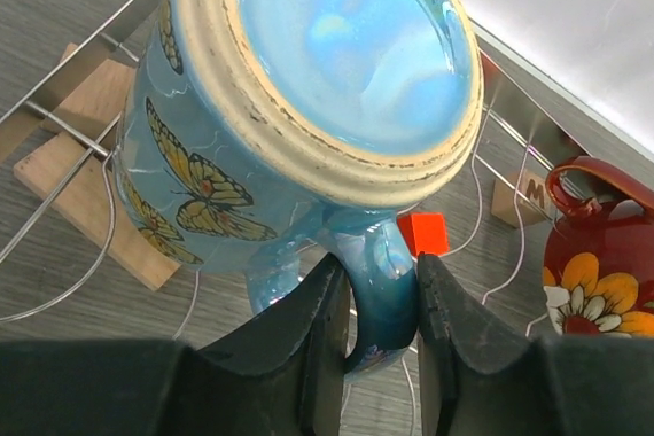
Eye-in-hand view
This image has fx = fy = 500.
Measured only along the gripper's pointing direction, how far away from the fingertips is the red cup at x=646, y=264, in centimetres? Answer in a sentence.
In the pointing direction, the distance still to close between the jaws and the red cup at x=646, y=264 is 6.1 centimetres.
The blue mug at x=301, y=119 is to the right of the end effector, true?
Nope.
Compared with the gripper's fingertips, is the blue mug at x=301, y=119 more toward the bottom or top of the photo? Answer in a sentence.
The blue mug at x=301, y=119 is closer to the top edge than the gripper's fingertips.
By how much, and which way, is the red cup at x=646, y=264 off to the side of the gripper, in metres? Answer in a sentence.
Seen from the wrist camera, the red cup at x=646, y=264 is offset from the fingertips by 0.139 metres right.
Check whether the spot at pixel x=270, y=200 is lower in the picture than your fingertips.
Nope.
